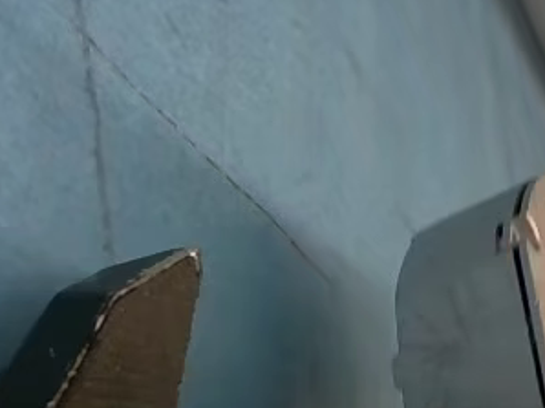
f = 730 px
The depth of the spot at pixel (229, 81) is 17.6 centimeters.
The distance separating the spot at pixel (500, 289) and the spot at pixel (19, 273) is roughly 7.1 centimeters.
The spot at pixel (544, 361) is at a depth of 9.4 centimeters.
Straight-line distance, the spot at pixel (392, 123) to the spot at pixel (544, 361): 17.7 centimeters.
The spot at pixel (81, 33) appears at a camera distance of 13.7 centimeters.
